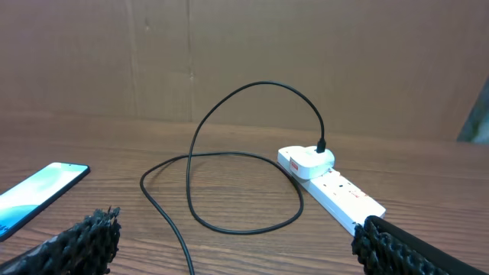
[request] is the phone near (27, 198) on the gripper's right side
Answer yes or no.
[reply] No.
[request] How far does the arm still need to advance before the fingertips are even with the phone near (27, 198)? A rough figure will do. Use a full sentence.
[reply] The fingertips would draw level with the phone near (27, 198) after a forward move of 0.21 m.
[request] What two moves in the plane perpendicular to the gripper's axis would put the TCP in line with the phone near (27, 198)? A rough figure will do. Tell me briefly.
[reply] Move the gripper 0.31 m left and 0.15 m down.
